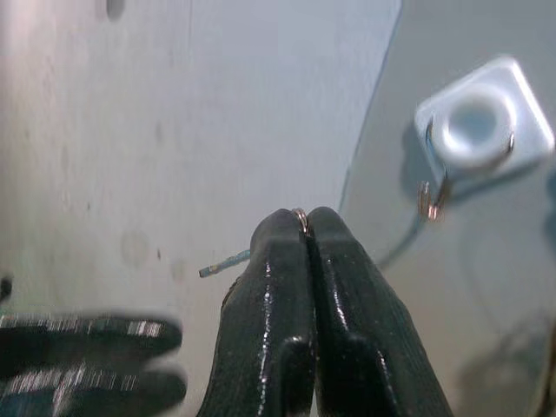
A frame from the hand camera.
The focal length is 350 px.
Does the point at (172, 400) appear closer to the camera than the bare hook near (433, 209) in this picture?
Yes

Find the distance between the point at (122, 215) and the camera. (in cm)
Depth: 41.6 cm.

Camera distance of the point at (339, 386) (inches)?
It's roughly 2.5 in from the lens.

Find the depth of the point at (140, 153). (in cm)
The camera is 37.4 cm from the point at (140, 153).

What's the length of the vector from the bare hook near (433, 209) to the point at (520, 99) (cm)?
Just about 5.4 cm.

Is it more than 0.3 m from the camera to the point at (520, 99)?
No

